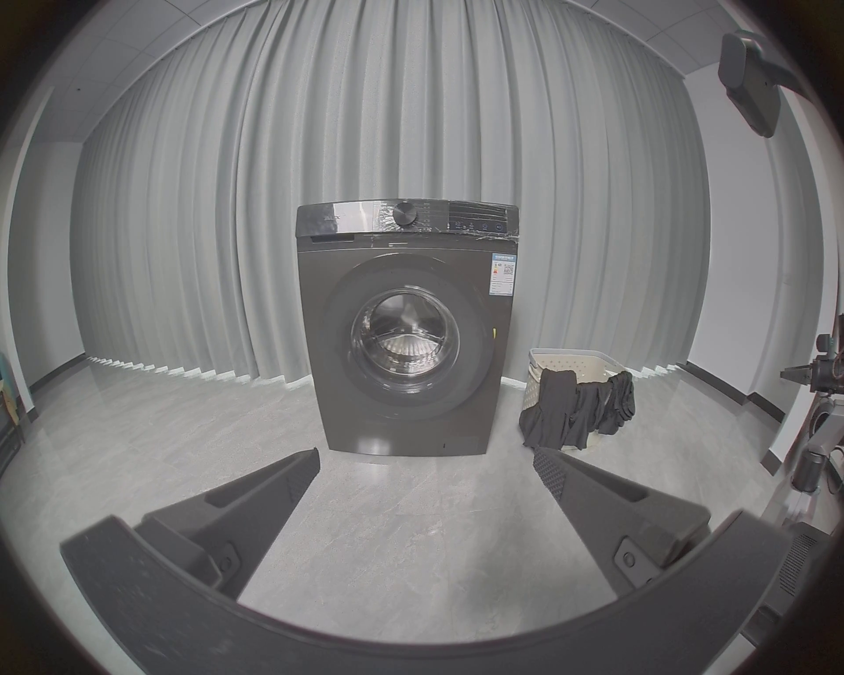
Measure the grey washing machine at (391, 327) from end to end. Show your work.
True span ~ 58.4 cm
Edges: (305, 327), (508, 327)
Span in pixels = 508 - 305 = 203 px
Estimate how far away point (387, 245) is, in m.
0.546
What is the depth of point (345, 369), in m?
0.638
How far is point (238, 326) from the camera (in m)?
1.152
